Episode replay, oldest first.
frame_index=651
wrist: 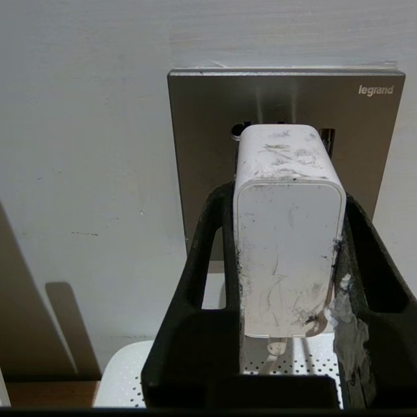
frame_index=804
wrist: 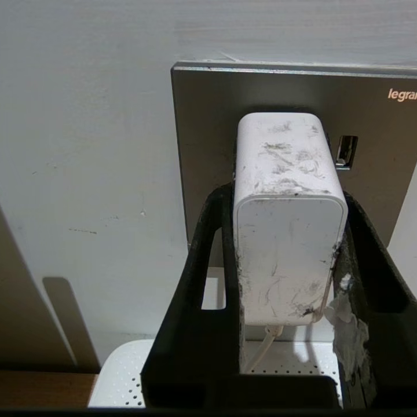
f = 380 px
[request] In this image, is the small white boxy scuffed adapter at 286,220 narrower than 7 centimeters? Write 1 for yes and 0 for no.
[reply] 1
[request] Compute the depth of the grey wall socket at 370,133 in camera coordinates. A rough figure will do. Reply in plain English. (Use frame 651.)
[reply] The depth at the grey wall socket at 370,133 is 15 centimeters.
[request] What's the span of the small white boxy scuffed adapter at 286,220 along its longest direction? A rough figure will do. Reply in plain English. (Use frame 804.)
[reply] The overall length of the small white boxy scuffed adapter at 286,220 works out to 7 centimeters.
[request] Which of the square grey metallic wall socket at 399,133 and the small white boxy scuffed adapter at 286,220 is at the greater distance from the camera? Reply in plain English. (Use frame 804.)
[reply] Between the square grey metallic wall socket at 399,133 and the small white boxy scuffed adapter at 286,220, the more distant from the lens is the square grey metallic wall socket.
